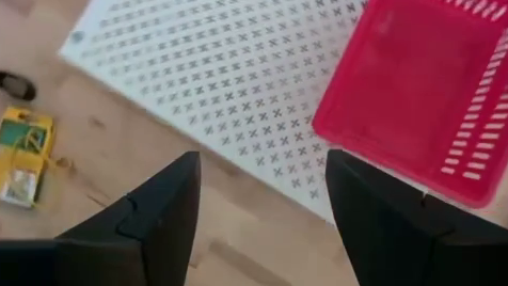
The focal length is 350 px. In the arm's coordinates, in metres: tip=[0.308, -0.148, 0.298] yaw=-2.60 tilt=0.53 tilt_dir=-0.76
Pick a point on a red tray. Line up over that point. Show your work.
Red tray: pixel (454, 113)
Spot straight below the gripper: (284, 166)
Error right in the image ≈ 0.128 m
Error up in the image ≈ 0.040 m
Image right, in the arm's axes = (cos(yaw), sin(yaw)) = (cos(-2.60), sin(-2.60)) = (-0.857, -0.516)
Image up, in the arm's axes = (-sin(yaw), cos(yaw)) = (0.516, -0.857)
Move = error right × image right + error up × image up = 0.128 × (-0.857, -0.516) + 0.040 × (0.516, -0.857) = (-0.089, -0.100) m
New position = tip + move = (0.308, -0.148) + (-0.089, -0.100) = (0.219, -0.248) m
Length of the move = √((-0.089)² + (-0.100)²) = 0.134 m
Lined up before moving (within 0.02 m)? 0.134 ≥ 0.02, so no
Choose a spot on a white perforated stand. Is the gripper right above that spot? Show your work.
White perforated stand: pixel (231, 61)
Spot straight below the gripper: (284, 166)
Error right in the image ≈ -0.041 m
Error up in the image ≈ 0.084 m
Image right, in the arm's axes = (cos(yaw), sin(yaw)) = (cos(-2.60), sin(-2.60)) = (-0.857, -0.516)
Image up, in the arm's axes = (-sin(yaw), cos(yaw)) = (0.516, -0.857)
Move = error right × image right + error up × image up = -0.041 × (-0.857, -0.516) + 0.084 × (0.516, -0.857) = (0.078, -0.051) m
New position = tip + move = (0.308, -0.148) + (0.078, -0.051) = (0.386, -0.199) m
Length of the move = √(0.078² + (-0.051)²) = 0.093 m
Lined up (within 0.02 m)? 0.093 ≥ 0.02, so no
